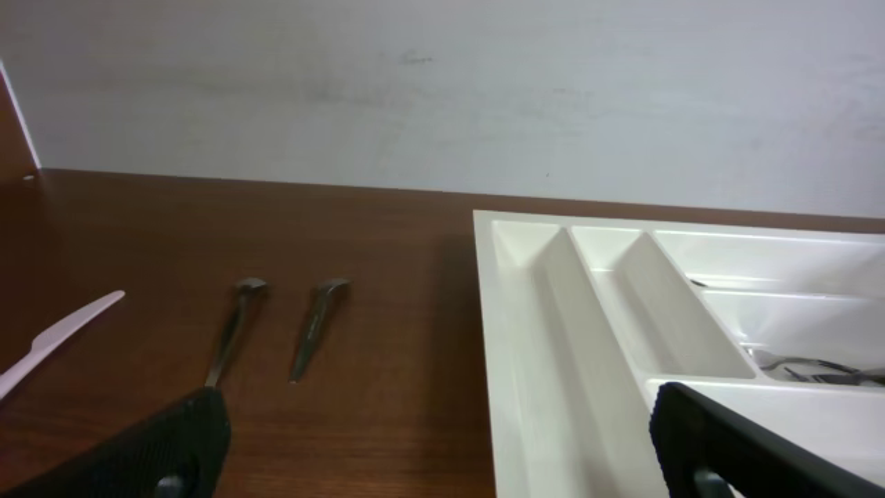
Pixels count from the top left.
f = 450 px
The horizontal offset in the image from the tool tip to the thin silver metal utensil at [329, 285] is 10.7 cm left.
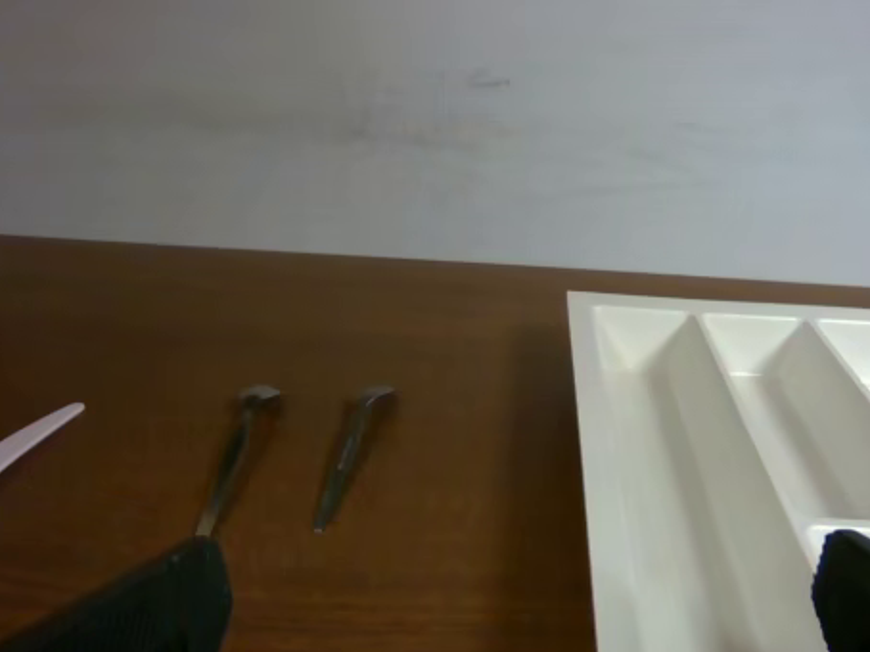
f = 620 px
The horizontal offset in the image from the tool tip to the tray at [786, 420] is 17.8 cm right.
